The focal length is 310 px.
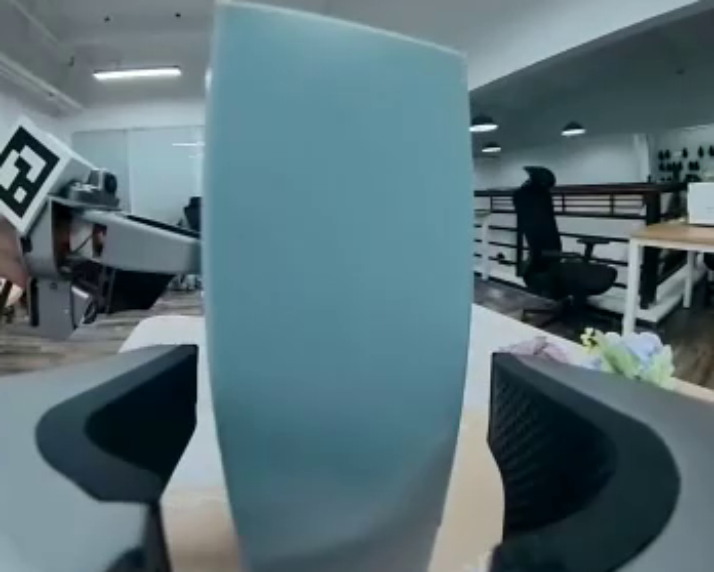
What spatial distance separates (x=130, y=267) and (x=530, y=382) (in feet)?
0.735

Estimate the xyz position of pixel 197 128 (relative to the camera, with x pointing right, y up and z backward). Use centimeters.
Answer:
(-283.5, 266.6, -455.6)

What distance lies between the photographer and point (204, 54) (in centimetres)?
389.1

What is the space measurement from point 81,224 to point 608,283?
7.386 feet

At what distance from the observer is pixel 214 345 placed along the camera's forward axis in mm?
77

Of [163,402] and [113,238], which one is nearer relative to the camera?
[163,402]

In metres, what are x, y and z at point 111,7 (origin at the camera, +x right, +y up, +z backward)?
(-3.255, 3.399, -2.251)

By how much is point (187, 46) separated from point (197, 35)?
1.229 feet

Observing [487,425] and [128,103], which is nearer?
[487,425]

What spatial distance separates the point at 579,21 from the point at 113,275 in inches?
118.84

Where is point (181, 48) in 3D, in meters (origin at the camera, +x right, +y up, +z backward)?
(-2.883, 3.690, -3.571)

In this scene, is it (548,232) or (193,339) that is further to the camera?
(548,232)

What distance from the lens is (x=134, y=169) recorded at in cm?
441.8

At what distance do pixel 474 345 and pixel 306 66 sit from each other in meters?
0.583

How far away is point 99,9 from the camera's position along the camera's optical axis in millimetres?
2216

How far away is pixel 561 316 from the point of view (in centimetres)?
209.1

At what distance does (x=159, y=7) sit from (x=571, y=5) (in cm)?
474.7

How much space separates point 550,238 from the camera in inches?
77.46

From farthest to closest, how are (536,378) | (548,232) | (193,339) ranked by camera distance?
(548,232) > (193,339) > (536,378)

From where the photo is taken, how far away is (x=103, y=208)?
194 millimetres

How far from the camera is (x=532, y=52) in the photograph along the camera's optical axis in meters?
2.002

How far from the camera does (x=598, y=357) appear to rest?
1.153ft

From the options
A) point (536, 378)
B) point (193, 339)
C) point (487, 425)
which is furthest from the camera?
point (193, 339)
